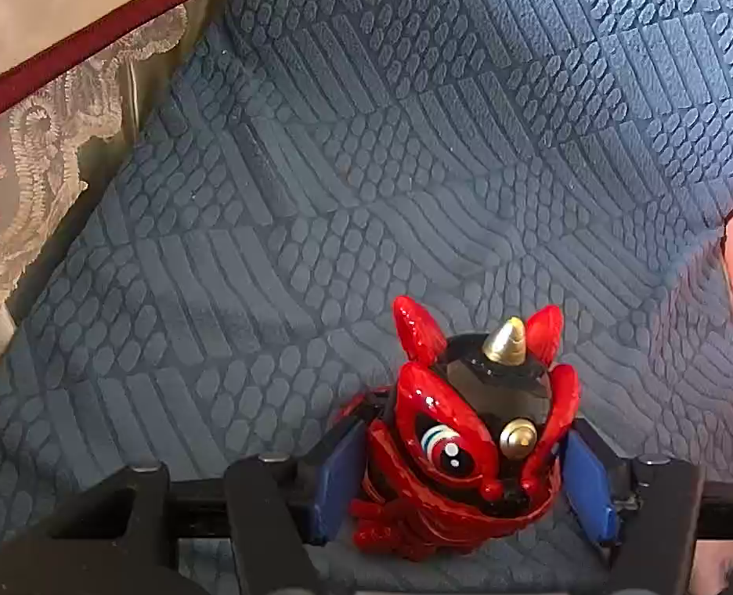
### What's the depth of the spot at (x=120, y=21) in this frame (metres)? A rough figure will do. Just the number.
0.19

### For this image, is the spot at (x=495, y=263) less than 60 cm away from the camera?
yes

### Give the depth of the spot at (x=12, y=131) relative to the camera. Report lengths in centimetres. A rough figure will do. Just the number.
16

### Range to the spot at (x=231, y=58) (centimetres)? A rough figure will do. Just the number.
30

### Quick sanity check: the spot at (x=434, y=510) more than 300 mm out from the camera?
no

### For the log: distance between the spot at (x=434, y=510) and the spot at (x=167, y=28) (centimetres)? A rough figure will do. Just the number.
25

